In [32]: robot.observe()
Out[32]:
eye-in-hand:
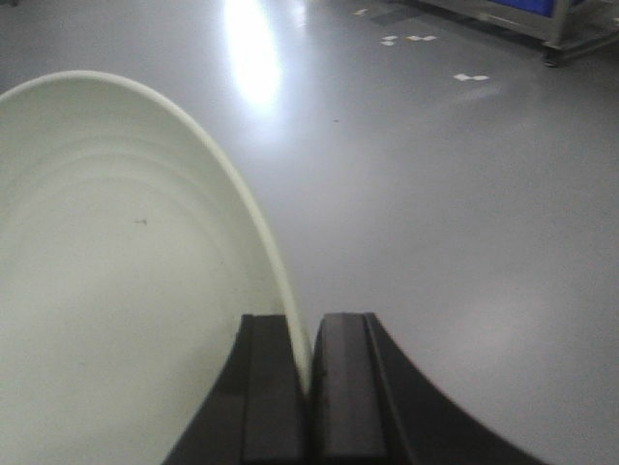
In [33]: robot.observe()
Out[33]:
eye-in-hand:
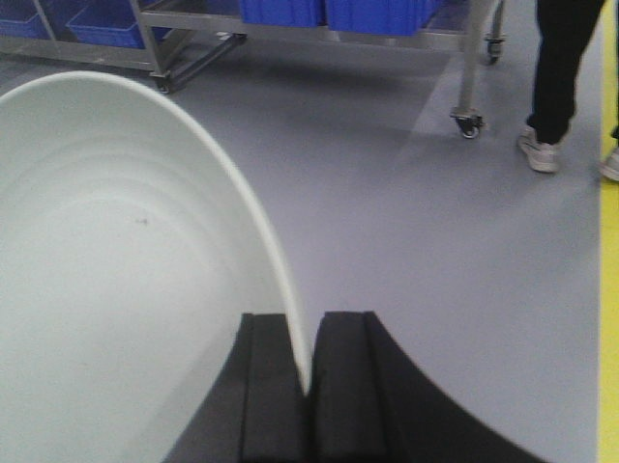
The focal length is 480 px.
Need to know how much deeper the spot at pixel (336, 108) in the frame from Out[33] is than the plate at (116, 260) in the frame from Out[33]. 1.98 meters.
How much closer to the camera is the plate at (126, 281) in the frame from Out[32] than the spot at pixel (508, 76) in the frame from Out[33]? 2.03 meters.
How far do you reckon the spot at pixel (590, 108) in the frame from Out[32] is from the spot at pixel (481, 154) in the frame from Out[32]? 0.55 meters.
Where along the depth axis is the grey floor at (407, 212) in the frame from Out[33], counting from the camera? 1.56 meters.
